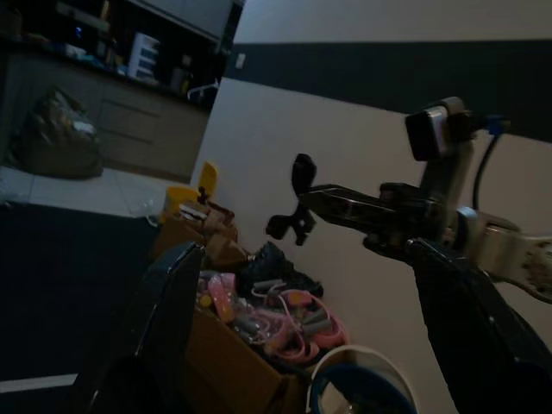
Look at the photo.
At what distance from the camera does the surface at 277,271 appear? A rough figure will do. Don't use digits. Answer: One thousand one hundred twenty-seven millimetres.
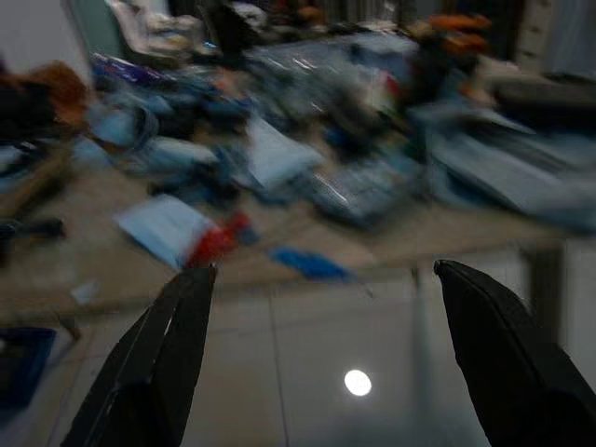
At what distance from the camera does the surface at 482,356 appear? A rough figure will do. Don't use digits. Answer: Eighty-two millimetres.
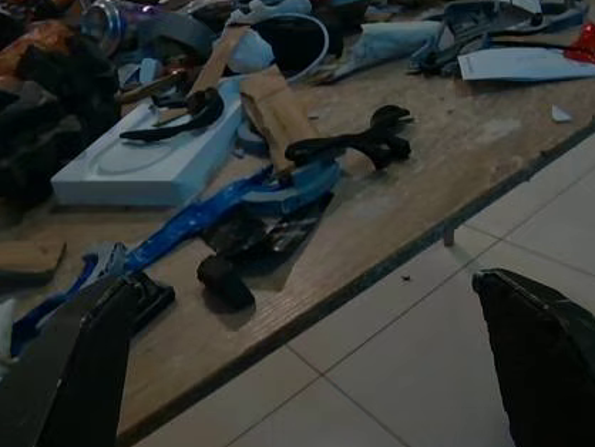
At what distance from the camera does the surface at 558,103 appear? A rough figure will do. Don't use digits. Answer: Three hundred ninety millimetres.
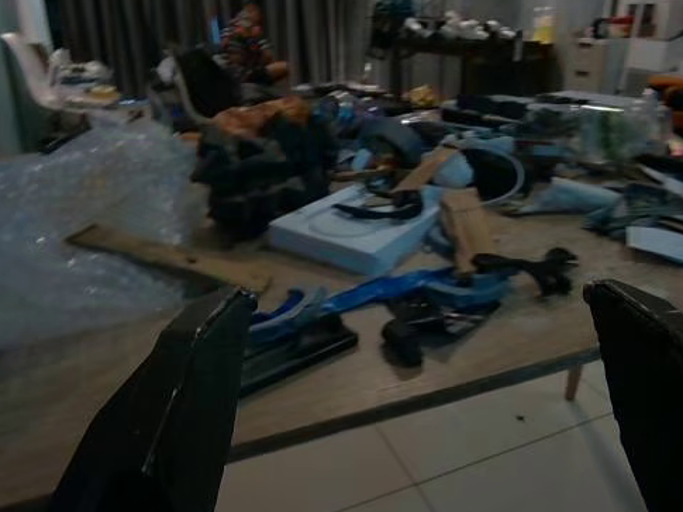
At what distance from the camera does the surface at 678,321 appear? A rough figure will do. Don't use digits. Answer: Eighty-two millimetres.
